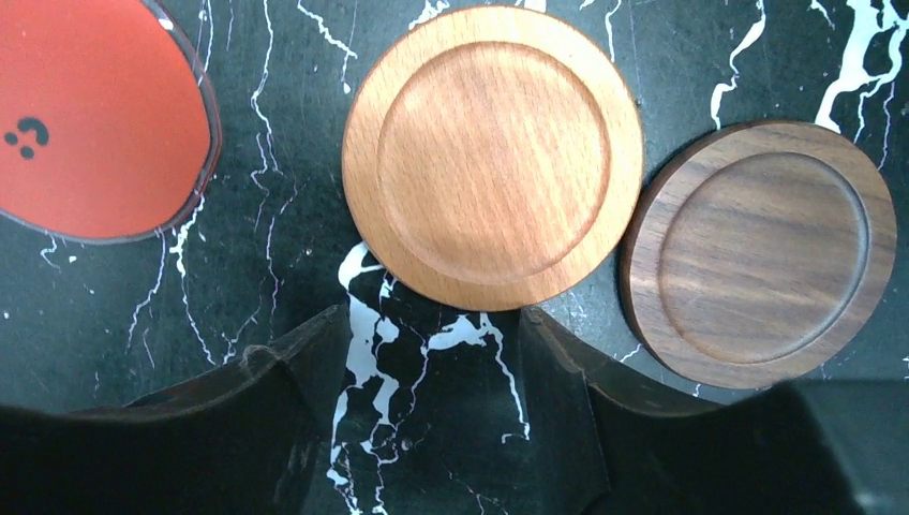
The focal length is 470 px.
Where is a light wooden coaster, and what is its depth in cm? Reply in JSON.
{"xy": [493, 144], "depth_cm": 13.7}
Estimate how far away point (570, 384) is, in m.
0.085
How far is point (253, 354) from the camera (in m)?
0.100
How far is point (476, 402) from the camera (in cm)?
16.2
